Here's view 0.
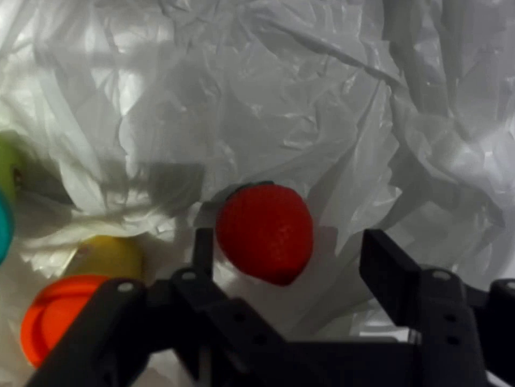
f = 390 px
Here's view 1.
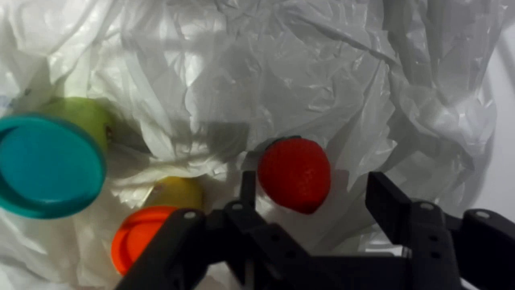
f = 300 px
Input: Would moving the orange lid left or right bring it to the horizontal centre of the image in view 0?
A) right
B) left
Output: A) right
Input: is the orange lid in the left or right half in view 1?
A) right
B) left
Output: B) left
